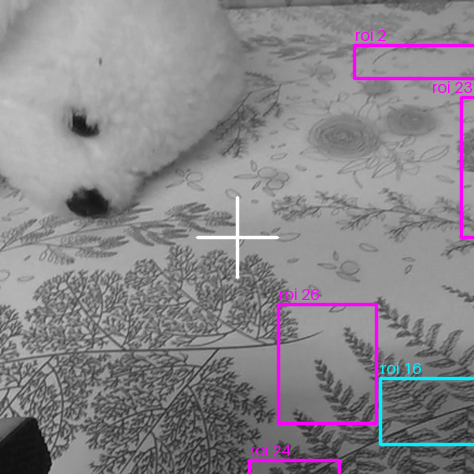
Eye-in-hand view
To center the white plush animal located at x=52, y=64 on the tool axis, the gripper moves 8.4 centimeters left and 5.9 centimeters up.
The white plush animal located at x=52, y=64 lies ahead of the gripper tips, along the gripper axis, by 12.1 centimeters.
